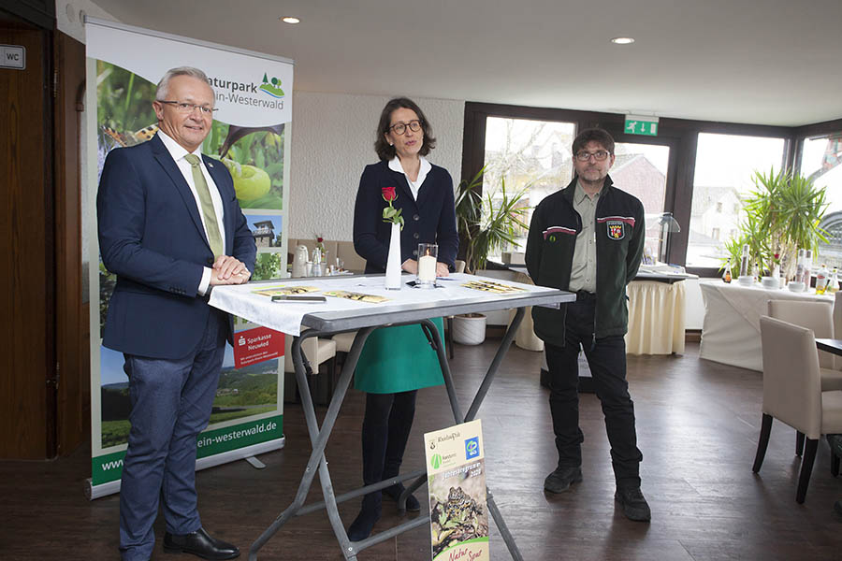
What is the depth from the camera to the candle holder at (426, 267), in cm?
194.1
